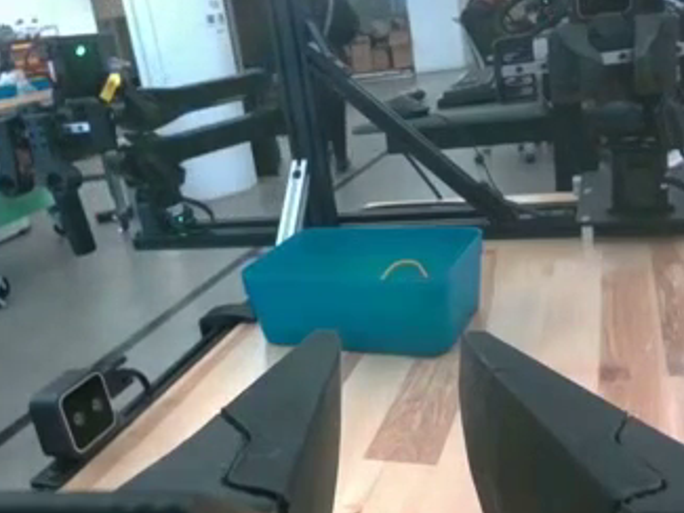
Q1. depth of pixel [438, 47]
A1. 424.0 centimeters

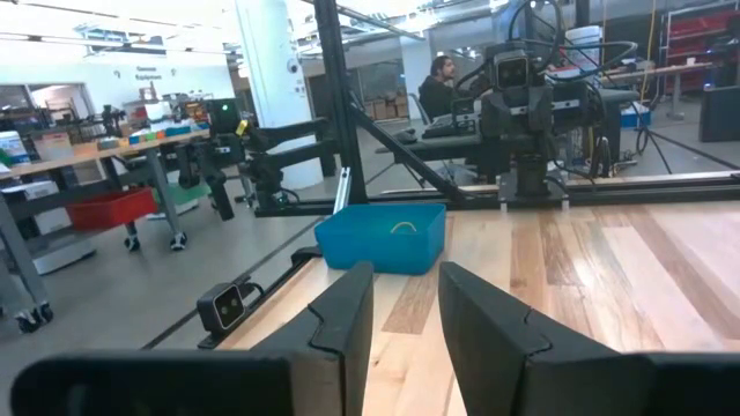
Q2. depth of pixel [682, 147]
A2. 357.0 centimeters

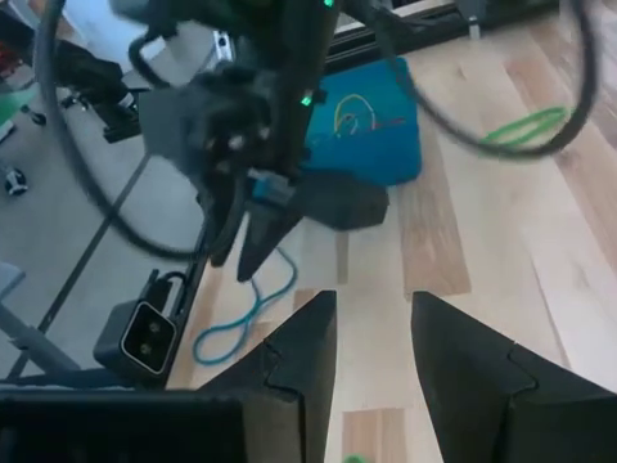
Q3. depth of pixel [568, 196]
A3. 30.4 centimeters

